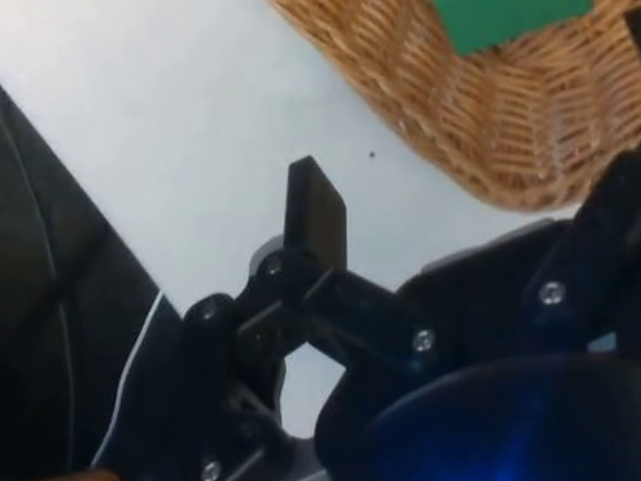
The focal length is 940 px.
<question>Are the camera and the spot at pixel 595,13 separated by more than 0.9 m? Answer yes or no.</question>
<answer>No.</answer>
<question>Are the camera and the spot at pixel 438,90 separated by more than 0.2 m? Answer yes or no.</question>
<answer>Yes.</answer>
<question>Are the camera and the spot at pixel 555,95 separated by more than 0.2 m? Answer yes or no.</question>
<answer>Yes.</answer>
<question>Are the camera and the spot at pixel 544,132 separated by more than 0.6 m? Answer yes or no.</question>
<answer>No.</answer>
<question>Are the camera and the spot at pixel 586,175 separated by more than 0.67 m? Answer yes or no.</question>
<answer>No.</answer>
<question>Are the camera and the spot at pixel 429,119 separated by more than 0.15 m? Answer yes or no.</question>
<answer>Yes.</answer>
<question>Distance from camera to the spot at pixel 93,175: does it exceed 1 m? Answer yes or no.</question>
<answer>No.</answer>
